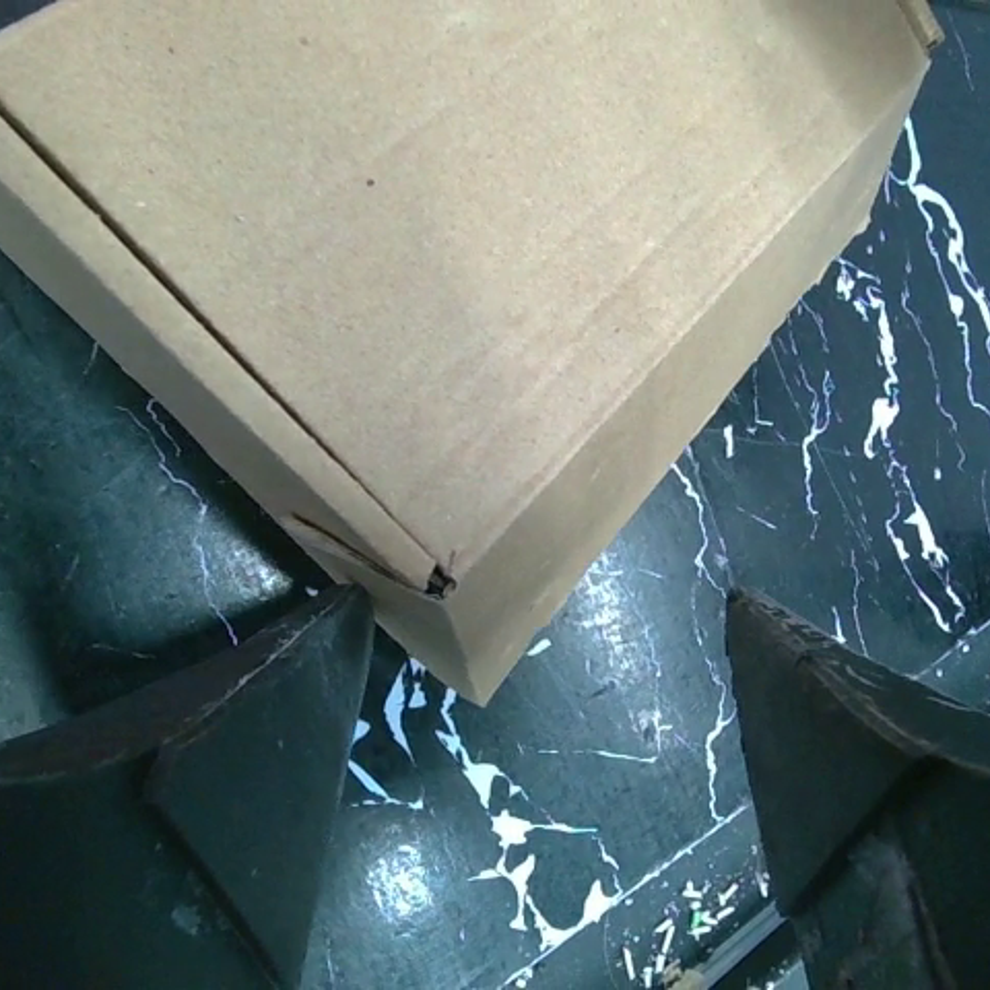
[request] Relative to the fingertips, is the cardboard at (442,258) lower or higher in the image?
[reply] higher
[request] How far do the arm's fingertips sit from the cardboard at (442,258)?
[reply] 64mm
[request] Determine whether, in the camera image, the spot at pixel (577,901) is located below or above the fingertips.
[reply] below
